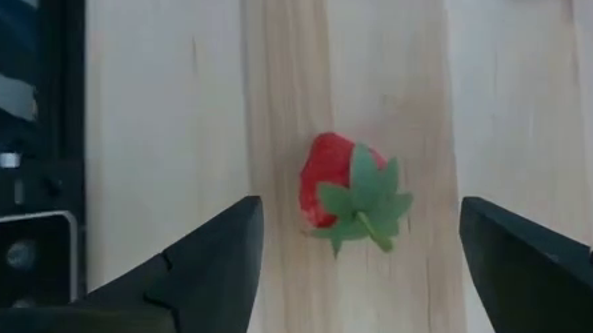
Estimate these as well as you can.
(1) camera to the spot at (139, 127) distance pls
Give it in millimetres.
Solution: 169
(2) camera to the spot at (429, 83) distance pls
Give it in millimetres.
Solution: 152
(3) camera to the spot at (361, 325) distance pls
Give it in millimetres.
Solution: 155
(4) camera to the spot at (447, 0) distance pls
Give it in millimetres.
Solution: 151
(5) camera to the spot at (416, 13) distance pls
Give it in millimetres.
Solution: 153
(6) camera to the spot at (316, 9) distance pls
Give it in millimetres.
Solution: 159
